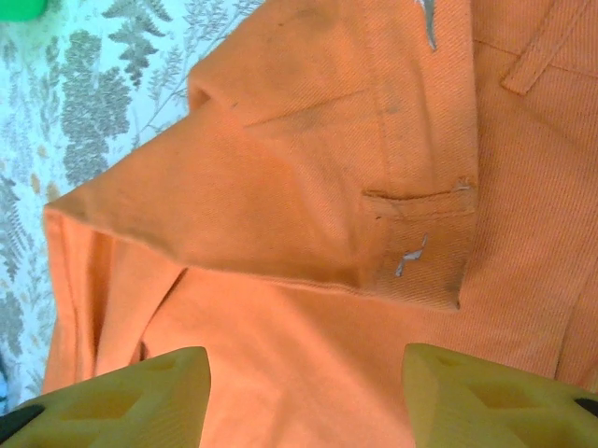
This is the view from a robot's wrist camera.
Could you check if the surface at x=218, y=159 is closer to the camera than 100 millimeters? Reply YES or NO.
NO

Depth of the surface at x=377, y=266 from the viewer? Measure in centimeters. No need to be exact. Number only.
19

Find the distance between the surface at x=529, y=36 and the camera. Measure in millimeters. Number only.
154

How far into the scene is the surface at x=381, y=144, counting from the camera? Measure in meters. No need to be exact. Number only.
0.18

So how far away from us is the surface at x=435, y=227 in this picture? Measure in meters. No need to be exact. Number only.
0.18

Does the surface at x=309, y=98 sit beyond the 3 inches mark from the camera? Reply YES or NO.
YES

